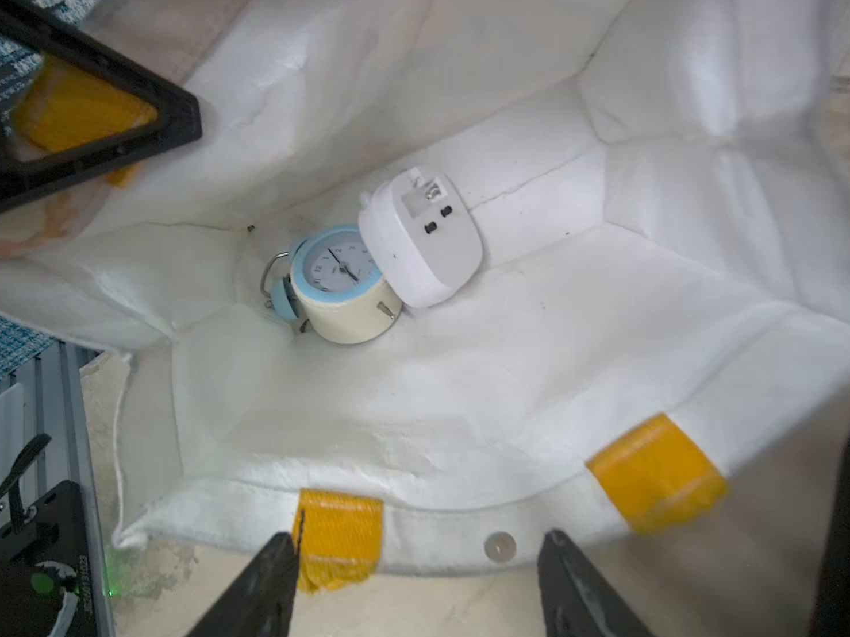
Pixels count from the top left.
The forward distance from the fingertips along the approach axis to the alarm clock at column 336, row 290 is 8 in.
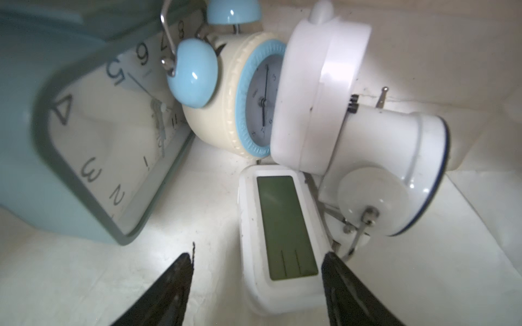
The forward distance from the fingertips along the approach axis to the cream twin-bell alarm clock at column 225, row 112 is 2 in.
